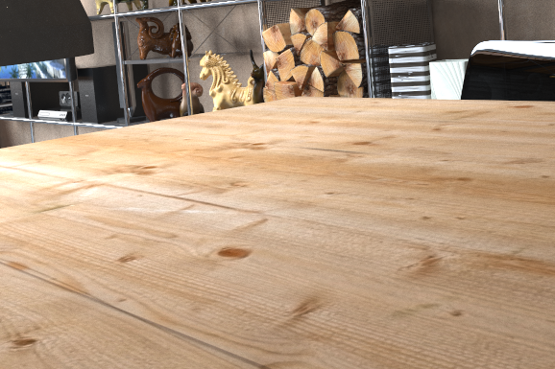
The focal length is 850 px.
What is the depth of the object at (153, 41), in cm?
424.7
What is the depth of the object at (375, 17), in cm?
313.7
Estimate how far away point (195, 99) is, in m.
3.99
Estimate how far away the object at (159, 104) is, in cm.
422.6
